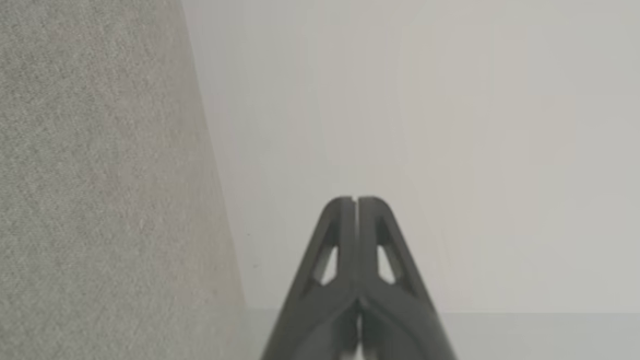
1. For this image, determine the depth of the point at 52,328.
21.9 centimetres
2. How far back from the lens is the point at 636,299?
54.5 centimetres
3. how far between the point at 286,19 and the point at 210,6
6.3 centimetres
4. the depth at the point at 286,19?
43.8 centimetres
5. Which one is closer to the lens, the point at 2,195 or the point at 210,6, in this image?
the point at 2,195
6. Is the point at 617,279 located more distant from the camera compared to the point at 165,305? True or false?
true
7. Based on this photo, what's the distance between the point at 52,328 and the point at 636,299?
55.4 centimetres
